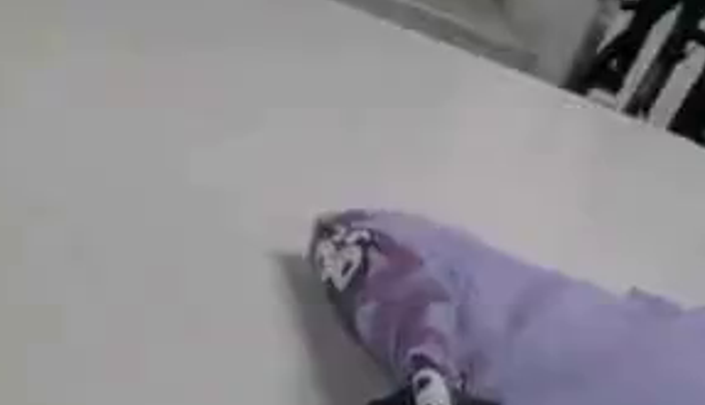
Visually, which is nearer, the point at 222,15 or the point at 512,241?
the point at 512,241

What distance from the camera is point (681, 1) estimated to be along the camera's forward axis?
1.174 metres

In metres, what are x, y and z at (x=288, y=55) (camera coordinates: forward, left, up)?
(0.468, 0.036, 0.084)

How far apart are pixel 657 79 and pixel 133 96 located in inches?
39.42

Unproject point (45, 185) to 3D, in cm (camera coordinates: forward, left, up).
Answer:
(26.4, 9.8, 0.5)

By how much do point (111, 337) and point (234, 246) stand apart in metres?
0.067

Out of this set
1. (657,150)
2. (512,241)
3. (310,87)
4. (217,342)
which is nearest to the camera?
(217,342)

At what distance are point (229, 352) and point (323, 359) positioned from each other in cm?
2.9

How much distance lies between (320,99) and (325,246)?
159 mm

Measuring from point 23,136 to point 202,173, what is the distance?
63 mm

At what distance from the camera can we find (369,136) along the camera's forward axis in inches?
15.95

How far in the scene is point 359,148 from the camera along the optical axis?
1.269 feet

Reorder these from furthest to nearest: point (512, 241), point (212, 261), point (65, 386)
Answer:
point (512, 241) > point (212, 261) > point (65, 386)

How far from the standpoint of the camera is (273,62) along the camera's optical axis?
446mm

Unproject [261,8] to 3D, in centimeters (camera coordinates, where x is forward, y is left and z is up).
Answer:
(52.5, 5.8, 12.4)

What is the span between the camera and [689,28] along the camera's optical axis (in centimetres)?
112.9

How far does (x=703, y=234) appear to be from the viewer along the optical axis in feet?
1.539

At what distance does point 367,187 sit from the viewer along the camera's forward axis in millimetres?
351

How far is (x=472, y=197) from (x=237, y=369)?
0.630 feet

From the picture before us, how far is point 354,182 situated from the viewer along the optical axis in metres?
0.348

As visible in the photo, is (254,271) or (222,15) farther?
(222,15)

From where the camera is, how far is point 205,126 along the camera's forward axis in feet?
1.125

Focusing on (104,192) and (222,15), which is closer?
(104,192)
